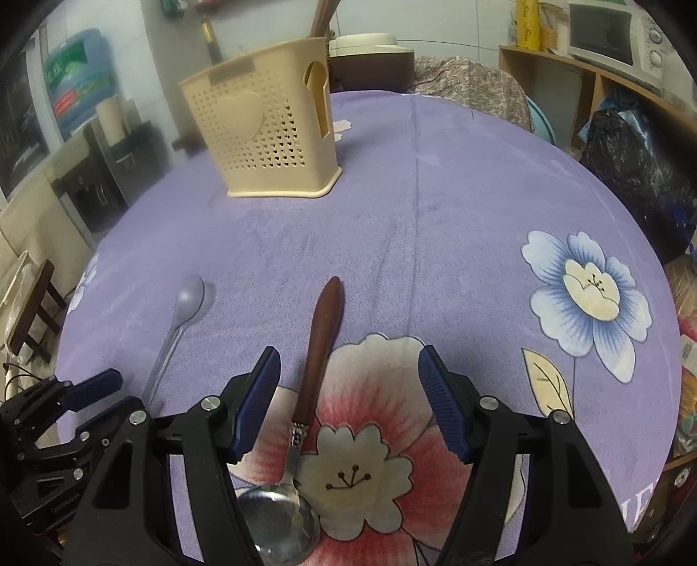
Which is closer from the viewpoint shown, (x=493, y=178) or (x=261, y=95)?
(x=261, y=95)

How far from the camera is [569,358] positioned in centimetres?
11.8

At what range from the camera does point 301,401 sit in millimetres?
129

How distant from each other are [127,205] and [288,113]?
89.0 cm

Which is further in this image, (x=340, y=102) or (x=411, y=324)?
(x=340, y=102)

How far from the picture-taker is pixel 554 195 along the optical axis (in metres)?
0.215

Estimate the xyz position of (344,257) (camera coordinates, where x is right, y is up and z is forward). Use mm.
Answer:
(-3, 18, 195)

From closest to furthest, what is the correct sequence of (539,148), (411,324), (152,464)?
(152,464) → (411,324) → (539,148)

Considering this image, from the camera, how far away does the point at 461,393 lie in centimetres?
8.0

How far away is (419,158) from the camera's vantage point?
0.281 meters

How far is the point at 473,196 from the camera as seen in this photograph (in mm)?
225

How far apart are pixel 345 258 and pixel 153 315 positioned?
0.558ft

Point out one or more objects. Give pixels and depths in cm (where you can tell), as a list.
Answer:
- grey spoon (181, 314): 18.0 cm
- water dispenser (82, 73)
- brown wooden handle (315, 370): 13.7 cm

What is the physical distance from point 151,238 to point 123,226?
130 millimetres

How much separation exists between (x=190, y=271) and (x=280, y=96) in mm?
169

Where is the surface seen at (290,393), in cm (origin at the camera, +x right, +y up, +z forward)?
(-3.2, -6.1, 13.5)

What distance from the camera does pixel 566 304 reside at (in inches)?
5.55

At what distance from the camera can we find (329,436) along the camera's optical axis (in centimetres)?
11.8
